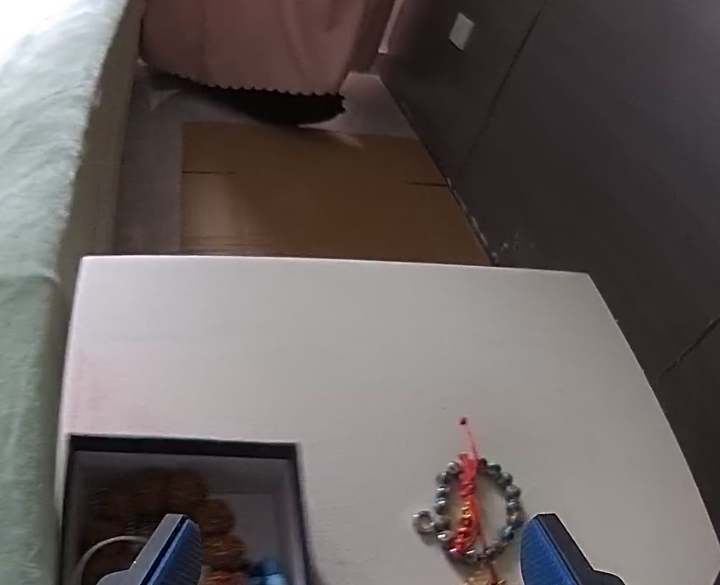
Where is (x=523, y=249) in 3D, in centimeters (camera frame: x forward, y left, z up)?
(107.9, -34.4, 9.8)

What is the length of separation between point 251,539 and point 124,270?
0.21m

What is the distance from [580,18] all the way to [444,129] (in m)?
0.55

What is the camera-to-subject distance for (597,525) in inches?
11.52

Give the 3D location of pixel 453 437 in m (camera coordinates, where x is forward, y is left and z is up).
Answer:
(0.313, -0.058, -0.089)

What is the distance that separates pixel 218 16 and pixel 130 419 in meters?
1.22

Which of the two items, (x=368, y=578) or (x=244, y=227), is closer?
(x=368, y=578)

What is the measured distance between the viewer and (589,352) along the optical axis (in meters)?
0.40

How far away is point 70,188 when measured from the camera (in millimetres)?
398

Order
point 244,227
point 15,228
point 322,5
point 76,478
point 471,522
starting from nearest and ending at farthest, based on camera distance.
point 76,478 → point 471,522 → point 15,228 → point 244,227 → point 322,5

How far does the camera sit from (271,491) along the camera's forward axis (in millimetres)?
227

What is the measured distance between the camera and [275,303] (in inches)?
13.74

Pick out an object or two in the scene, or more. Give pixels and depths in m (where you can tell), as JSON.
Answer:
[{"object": "dark bead bracelet", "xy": [502, 508]}, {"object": "white table", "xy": [354, 367], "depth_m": 0.329}, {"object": "open black jewelry box", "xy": [299, 556], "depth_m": 0.187}]

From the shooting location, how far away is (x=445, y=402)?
33.0 centimetres

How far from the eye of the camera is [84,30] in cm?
62.2

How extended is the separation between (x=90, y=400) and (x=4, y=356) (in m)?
0.07

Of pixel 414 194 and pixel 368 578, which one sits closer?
pixel 368 578

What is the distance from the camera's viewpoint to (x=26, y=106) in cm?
45.7
